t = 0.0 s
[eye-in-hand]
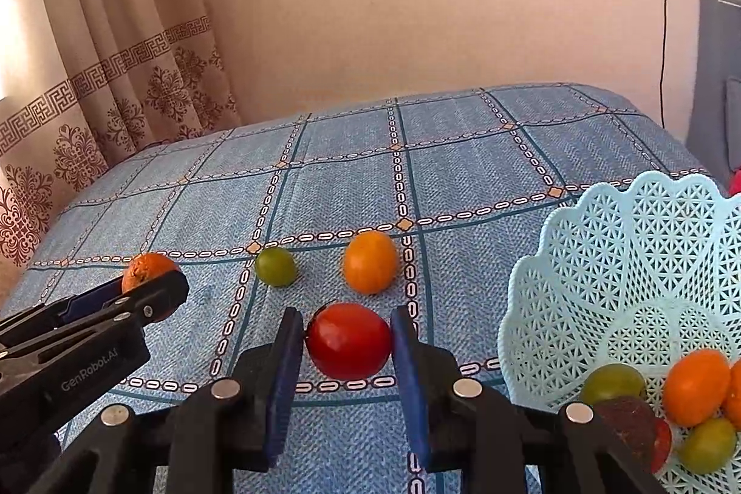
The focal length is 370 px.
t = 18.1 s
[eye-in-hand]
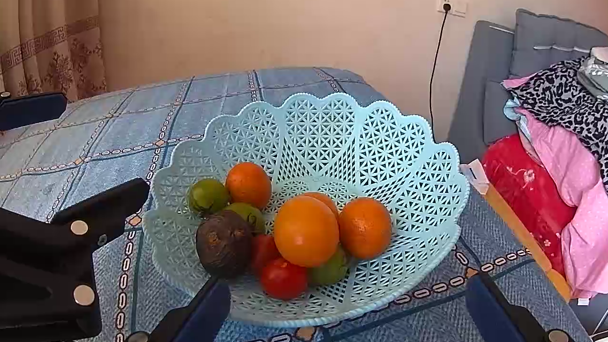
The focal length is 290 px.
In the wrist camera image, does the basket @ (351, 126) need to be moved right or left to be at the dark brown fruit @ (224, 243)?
Left
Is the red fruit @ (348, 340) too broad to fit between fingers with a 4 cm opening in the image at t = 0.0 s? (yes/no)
No
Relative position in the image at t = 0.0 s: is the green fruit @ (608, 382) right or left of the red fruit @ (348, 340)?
Right
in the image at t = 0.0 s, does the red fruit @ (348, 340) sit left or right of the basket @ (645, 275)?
Left
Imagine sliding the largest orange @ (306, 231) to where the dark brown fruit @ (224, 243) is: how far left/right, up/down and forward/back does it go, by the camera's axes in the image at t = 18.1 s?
4.8 cm to the left, then 0.9 cm down, then 0.8 cm forward
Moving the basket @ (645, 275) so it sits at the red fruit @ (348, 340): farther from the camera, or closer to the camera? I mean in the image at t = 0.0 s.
Closer
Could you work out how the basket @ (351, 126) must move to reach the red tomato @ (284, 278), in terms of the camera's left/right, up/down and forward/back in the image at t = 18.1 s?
3.7 cm to the left, then 10.7 cm down, then 11.6 cm back
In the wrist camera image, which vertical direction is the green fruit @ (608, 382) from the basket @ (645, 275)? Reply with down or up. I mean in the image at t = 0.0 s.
Down
